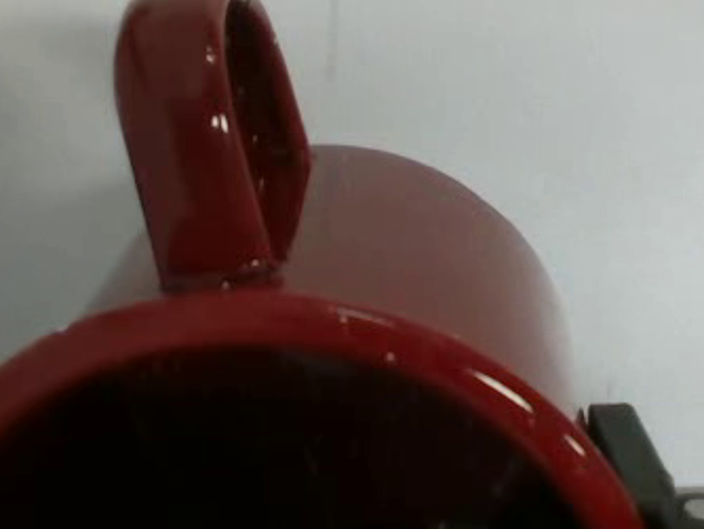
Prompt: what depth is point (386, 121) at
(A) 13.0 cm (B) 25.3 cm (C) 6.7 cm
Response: (B)

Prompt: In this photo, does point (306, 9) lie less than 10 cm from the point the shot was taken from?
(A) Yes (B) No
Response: (B)

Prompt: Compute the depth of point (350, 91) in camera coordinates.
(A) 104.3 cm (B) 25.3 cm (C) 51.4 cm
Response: (B)

